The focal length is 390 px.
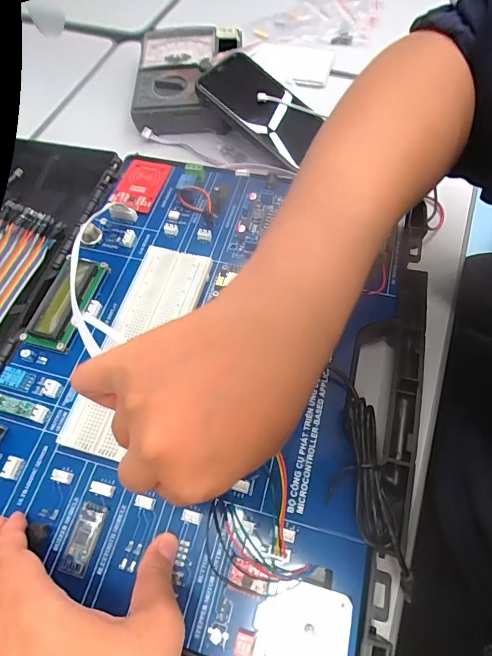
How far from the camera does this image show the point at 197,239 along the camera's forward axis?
13.23 inches

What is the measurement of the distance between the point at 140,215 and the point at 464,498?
1.235 ft

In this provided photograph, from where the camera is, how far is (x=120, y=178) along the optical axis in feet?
1.205

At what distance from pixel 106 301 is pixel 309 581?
0.779 feet

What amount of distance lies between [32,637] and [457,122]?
30.4 centimetres

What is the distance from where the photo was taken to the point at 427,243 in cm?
36.1

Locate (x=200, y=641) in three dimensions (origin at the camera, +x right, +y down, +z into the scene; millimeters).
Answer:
(-25, 171, 212)

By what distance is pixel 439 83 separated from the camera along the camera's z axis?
201 mm

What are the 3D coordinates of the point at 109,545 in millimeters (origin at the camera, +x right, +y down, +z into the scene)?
(-82, 130, 234)

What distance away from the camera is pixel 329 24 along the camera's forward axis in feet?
1.711

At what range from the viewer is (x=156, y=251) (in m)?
0.317

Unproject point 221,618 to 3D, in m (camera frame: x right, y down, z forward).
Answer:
(-0.014, 0.161, 0.217)

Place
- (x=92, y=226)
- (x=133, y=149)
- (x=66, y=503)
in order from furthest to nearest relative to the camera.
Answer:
(x=133, y=149) → (x=92, y=226) → (x=66, y=503)

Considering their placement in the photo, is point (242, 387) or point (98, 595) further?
point (98, 595)

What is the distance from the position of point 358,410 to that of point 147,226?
233 millimetres

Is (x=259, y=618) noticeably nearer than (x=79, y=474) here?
Yes

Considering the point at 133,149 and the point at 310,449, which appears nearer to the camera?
the point at 310,449

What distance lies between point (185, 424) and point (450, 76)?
21.6cm

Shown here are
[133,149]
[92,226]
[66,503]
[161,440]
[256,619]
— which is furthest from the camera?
[133,149]

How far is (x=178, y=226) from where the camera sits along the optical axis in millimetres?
340

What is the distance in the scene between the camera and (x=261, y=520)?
0.775 ft

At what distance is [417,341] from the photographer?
0.924ft
